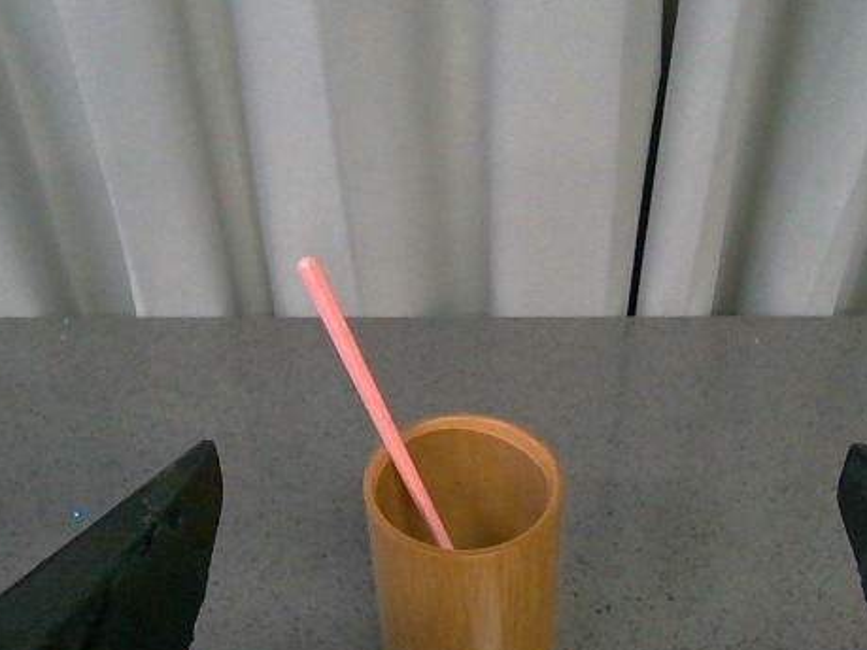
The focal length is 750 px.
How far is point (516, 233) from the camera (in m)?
0.63
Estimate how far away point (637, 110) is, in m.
0.58
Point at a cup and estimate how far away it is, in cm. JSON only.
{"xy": [467, 611], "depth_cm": 29.1}
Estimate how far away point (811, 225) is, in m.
0.63
